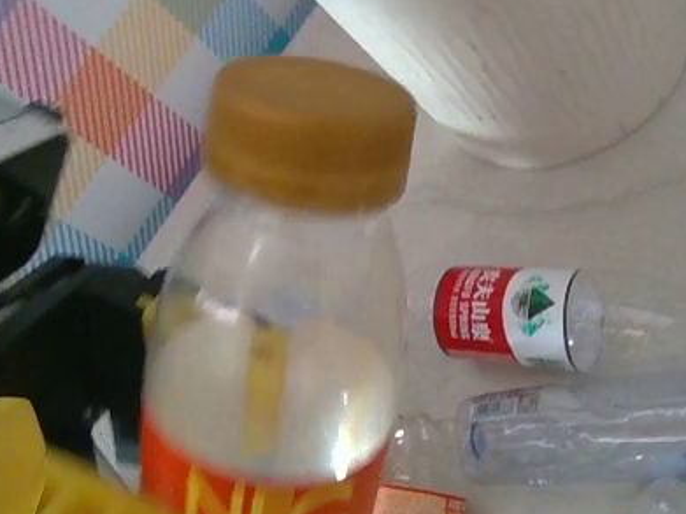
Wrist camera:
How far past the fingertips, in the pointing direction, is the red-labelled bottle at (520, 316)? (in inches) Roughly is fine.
11 inches
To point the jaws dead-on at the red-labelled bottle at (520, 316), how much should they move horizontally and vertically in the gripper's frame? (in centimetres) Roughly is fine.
Right: 9 centimetres, then down: 19 centimetres
